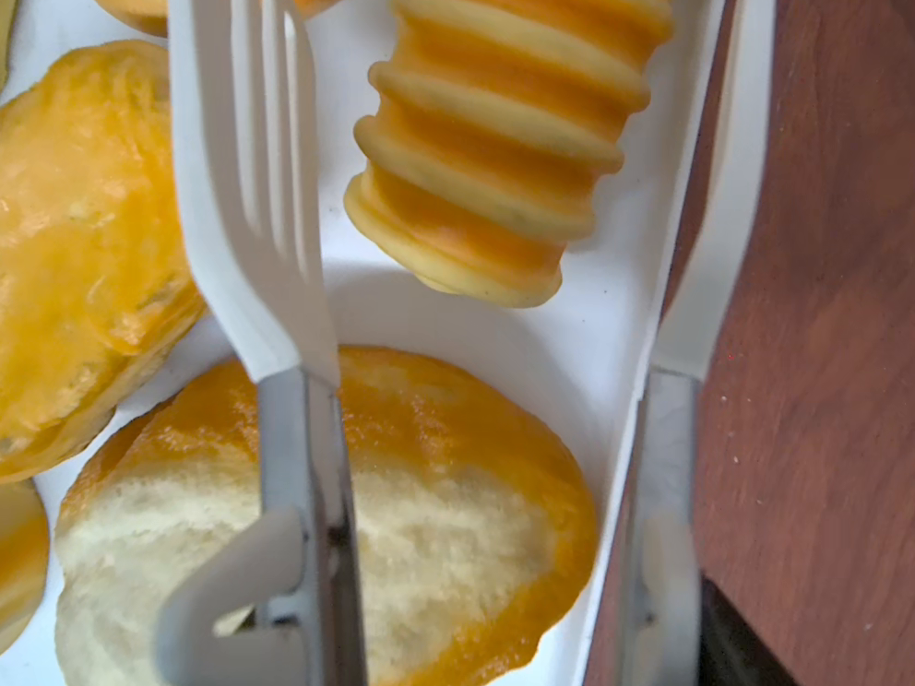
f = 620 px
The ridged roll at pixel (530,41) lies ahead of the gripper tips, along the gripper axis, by 7.1 cm.
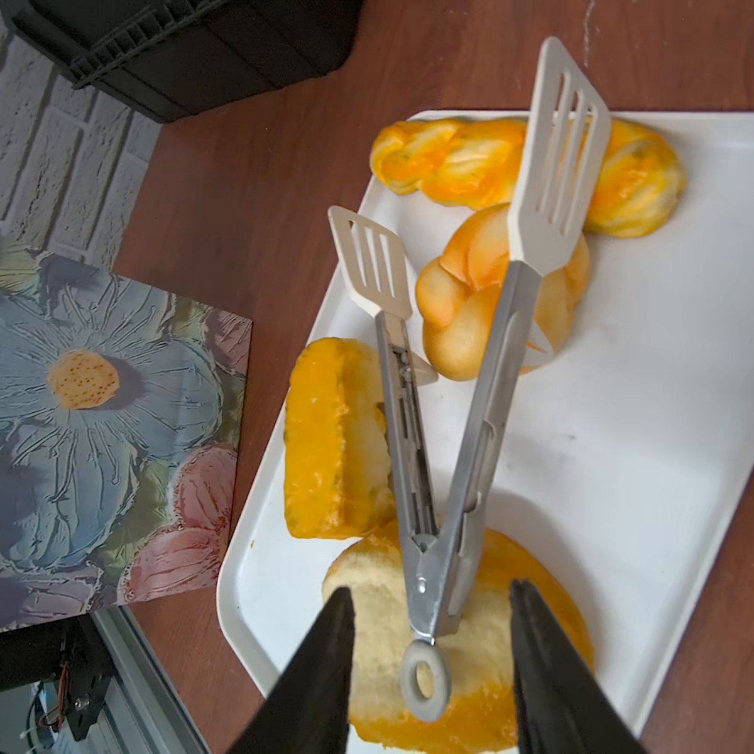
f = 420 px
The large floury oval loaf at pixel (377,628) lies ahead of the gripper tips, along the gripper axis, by 5.5 cm.
